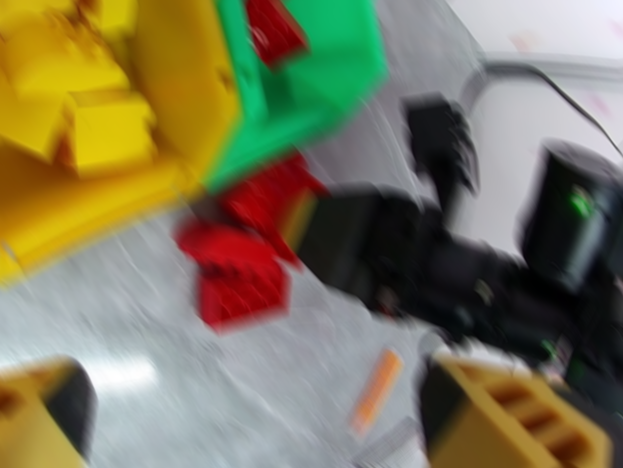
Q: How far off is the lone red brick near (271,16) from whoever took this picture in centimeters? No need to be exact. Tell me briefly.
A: About 22 cm from the camera.
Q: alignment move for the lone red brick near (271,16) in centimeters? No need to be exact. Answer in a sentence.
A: Correction is 1 cm right and 8 cm up.
